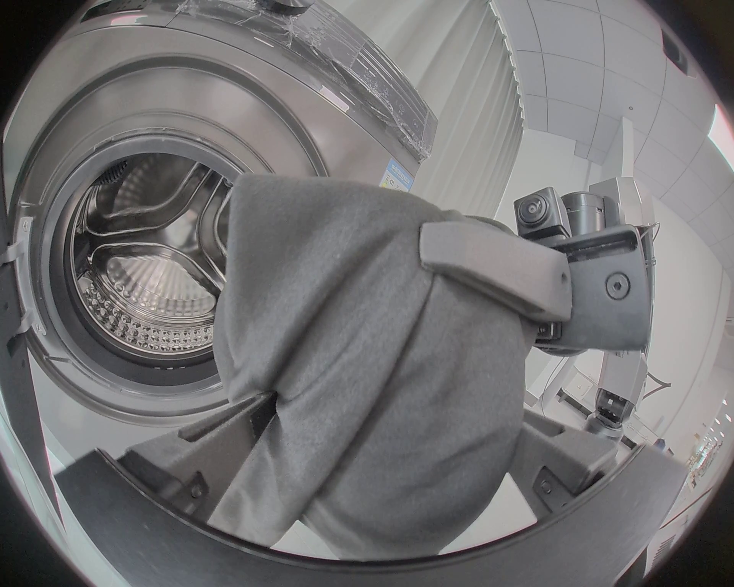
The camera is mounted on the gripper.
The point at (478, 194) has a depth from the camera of 146.3 centimeters.
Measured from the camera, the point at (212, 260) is 39.5 centimeters away.
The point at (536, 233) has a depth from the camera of 9.2 centimeters.
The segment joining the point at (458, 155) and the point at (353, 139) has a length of 122.5 centimeters.
